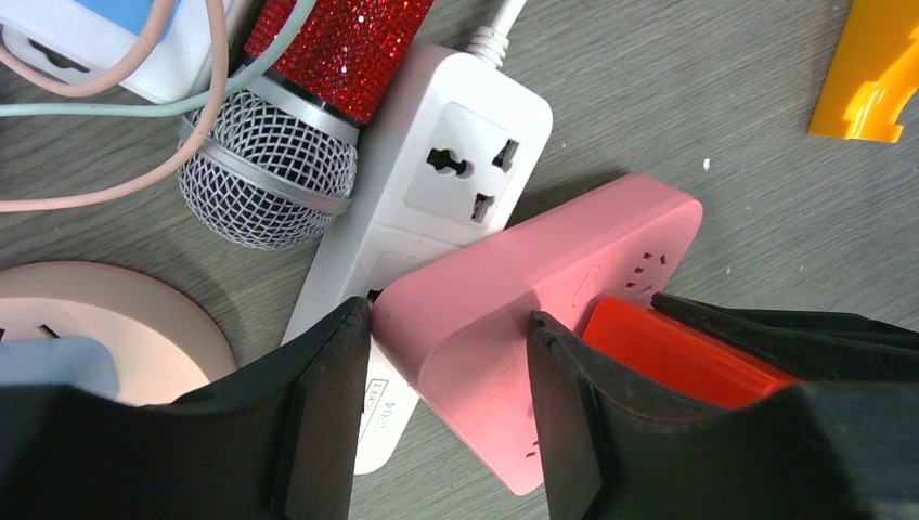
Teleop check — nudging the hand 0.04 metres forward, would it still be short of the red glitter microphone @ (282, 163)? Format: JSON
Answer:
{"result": false}
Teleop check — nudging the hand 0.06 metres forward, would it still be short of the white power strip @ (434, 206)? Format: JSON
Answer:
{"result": false}
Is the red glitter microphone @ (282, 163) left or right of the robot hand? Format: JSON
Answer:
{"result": "left"}
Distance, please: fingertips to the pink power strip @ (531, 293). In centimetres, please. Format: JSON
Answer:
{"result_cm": 2.7}
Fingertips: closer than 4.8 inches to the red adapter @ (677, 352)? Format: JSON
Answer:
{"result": true}
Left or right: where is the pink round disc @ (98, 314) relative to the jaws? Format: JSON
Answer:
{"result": "left"}
